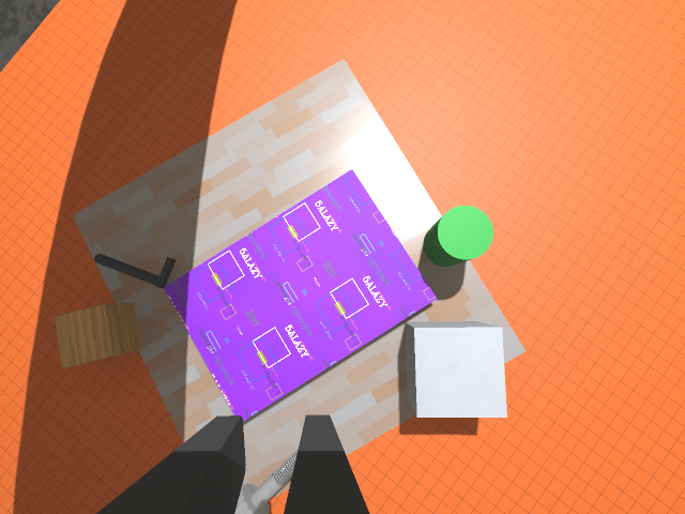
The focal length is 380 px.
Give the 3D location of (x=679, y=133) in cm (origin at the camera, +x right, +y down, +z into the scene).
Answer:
(27.4, -10.1, 31.0)

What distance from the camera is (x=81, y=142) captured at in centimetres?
33.9

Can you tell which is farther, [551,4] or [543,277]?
[551,4]

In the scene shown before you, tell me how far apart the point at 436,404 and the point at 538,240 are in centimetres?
15.9

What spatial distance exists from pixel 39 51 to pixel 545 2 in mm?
455

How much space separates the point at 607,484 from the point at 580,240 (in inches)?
7.30

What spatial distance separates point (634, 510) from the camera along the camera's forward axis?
283 mm

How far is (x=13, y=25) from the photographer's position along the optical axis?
1.056 metres

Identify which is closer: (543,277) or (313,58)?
(543,277)

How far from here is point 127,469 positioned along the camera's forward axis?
30.7cm

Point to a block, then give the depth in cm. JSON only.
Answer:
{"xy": [455, 369], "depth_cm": 24.6}

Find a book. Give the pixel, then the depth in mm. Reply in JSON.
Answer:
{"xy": [298, 295], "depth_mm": 301}

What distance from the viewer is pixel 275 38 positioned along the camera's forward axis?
33.9cm

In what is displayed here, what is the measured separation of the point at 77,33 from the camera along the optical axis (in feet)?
1.149

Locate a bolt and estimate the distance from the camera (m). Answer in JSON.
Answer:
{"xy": [260, 496], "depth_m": 0.280}

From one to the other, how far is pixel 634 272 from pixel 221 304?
1.076 ft

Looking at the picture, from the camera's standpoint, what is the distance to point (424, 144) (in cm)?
32.1

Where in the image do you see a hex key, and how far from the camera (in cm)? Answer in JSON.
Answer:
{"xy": [137, 271], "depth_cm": 31.6}

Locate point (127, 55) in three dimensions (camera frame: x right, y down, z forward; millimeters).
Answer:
(-194, -183, 345)

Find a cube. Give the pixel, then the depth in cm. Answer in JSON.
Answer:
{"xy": [97, 333], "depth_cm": 27.9}

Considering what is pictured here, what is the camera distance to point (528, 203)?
0.311 meters

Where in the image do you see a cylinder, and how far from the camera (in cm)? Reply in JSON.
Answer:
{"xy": [458, 237], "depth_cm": 25.0}
